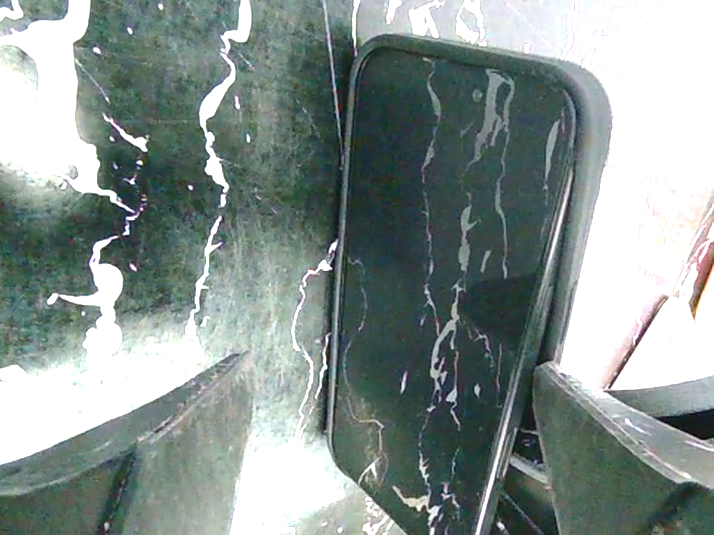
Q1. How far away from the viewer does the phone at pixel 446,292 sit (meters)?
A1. 0.148 metres

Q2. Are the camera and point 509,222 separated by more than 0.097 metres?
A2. Yes

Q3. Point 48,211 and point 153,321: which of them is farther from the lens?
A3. Point 153,321

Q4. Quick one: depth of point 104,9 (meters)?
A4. 0.125 metres

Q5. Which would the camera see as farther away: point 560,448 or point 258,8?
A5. Point 258,8

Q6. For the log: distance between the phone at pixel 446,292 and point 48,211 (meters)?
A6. 0.093 metres

